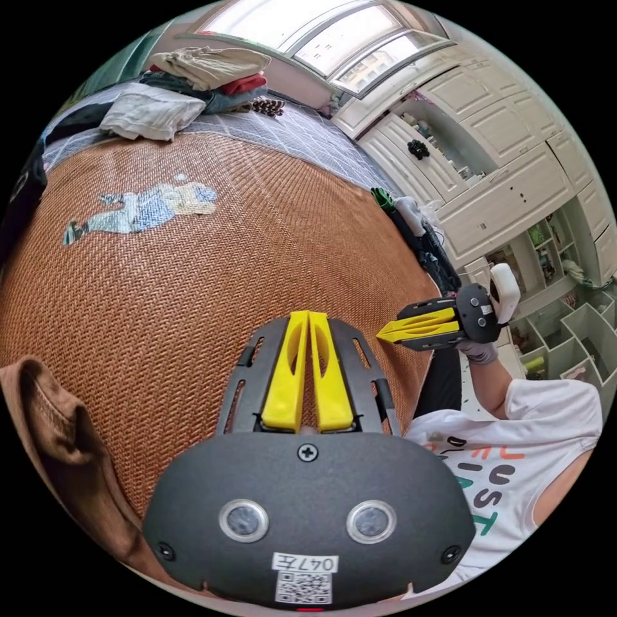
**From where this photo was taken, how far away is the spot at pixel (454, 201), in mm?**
1486

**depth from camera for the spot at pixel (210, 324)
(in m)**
0.21

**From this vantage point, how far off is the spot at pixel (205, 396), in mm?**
169

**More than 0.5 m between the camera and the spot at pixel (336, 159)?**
yes

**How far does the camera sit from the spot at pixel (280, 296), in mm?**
296

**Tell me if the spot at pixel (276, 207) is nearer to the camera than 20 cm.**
no

